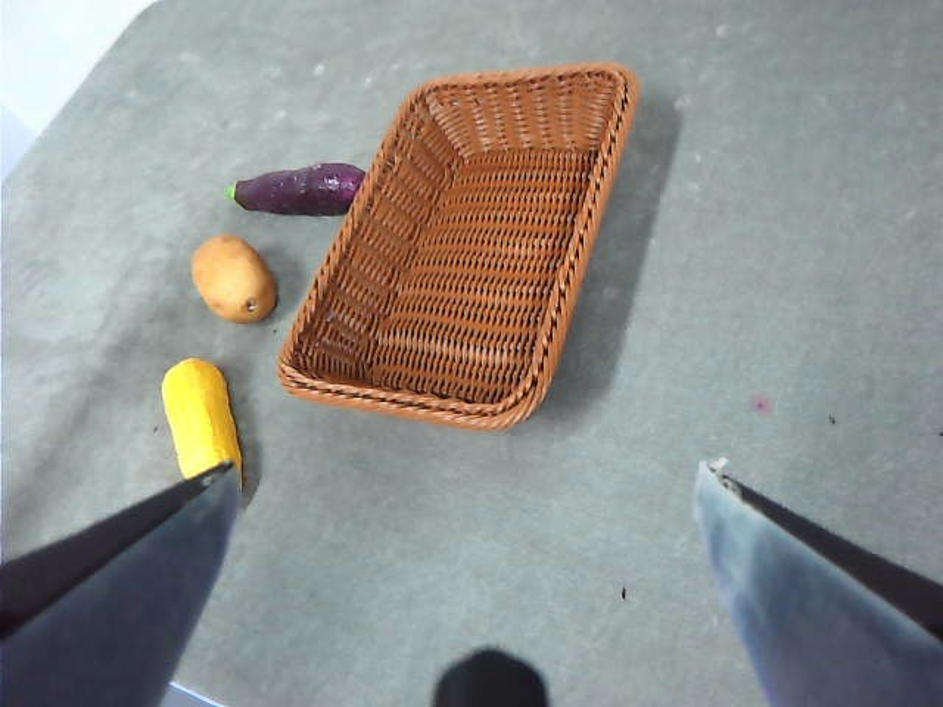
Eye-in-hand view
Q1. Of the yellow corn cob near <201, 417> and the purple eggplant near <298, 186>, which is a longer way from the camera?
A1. purple eggplant

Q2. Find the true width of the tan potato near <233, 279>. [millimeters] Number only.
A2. 57

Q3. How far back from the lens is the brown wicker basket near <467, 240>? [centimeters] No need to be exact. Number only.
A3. 51

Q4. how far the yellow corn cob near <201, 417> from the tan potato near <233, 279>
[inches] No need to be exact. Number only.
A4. 4

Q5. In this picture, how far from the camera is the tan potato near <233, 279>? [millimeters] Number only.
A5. 523

